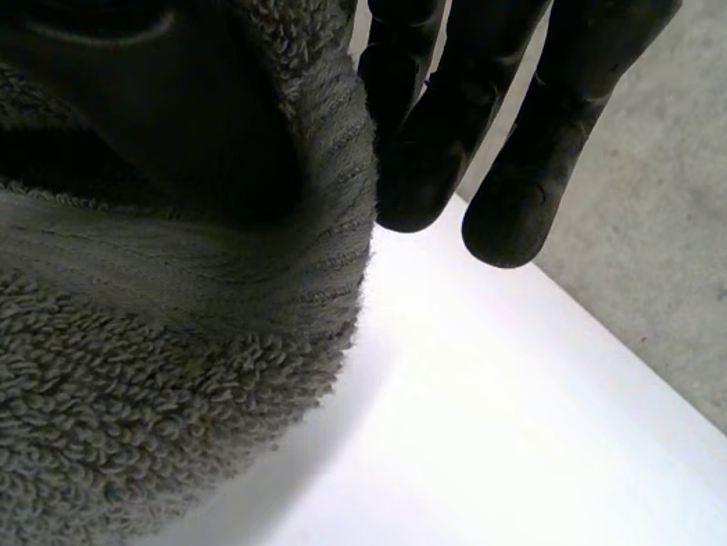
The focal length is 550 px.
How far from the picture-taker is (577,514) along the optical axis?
295 millimetres

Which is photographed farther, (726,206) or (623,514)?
(726,206)

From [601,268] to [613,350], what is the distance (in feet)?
0.293

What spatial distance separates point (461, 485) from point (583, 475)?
0.111m

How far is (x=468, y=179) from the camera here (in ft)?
2.071

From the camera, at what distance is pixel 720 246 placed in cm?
55.2

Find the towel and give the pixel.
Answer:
(103, 414)

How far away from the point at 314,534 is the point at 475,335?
0.748 ft

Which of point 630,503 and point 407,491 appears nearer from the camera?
point 407,491

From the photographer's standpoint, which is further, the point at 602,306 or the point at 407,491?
the point at 602,306

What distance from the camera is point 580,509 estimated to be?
300 millimetres

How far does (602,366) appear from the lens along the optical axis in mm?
510

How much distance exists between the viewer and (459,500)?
25.2 cm

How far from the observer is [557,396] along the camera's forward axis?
396 millimetres

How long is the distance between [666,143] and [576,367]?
9.92 inches

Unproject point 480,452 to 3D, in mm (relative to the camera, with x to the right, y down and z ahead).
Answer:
(61, 94, 290)

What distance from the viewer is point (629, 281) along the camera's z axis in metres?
0.594

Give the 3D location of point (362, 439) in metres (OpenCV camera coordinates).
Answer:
(0.000, 0.076, 0.251)
